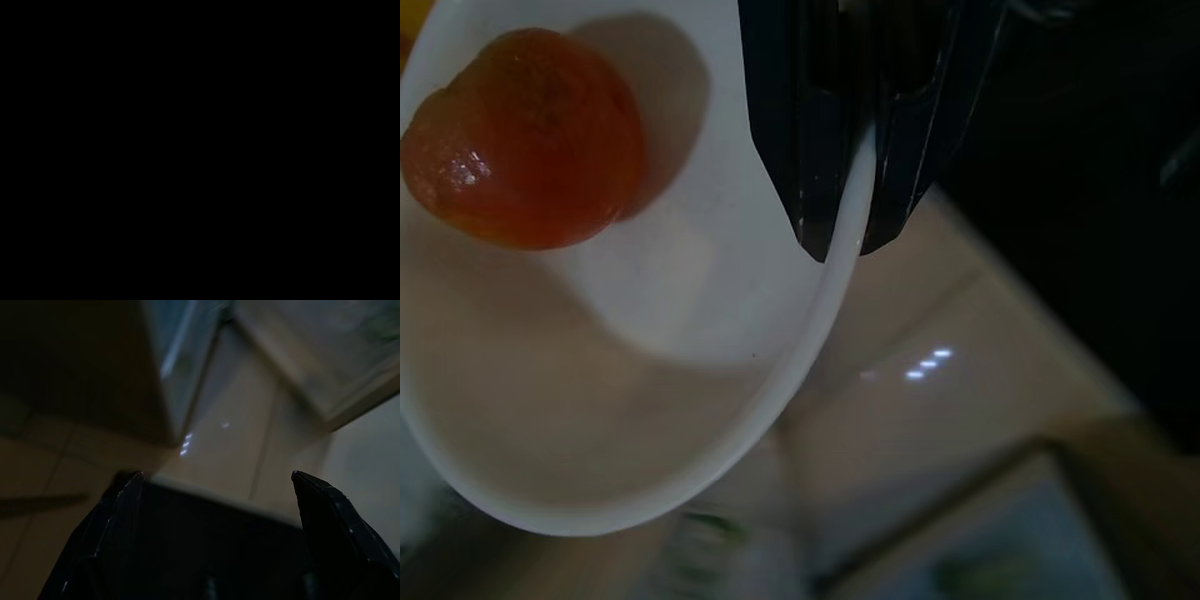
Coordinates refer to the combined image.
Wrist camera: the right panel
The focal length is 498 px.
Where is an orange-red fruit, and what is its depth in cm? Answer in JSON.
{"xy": [524, 138], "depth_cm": 11.2}
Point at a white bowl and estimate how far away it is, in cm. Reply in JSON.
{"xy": [586, 401], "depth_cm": 13.6}
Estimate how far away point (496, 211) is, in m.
0.12
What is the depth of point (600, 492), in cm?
10.1
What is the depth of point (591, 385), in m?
0.14
